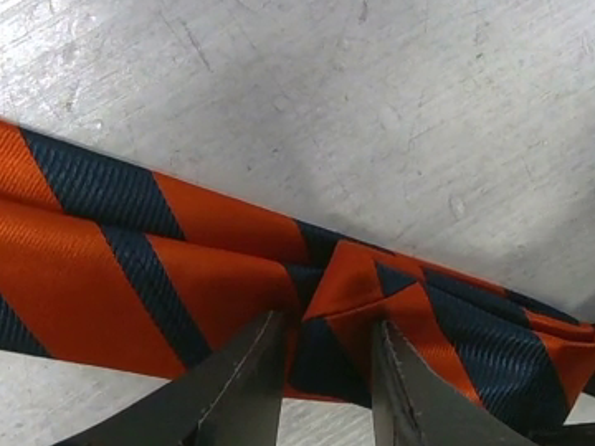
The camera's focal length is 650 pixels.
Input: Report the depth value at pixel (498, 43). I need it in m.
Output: The depth is 0.148 m.
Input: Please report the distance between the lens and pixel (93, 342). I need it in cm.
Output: It's 14.4 cm away.
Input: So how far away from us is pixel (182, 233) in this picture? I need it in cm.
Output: About 14.2 cm from the camera.
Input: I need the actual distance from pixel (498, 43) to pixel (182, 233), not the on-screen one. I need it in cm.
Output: I get 8.3 cm.
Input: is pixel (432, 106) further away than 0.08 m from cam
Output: Yes
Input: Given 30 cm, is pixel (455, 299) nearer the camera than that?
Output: Yes
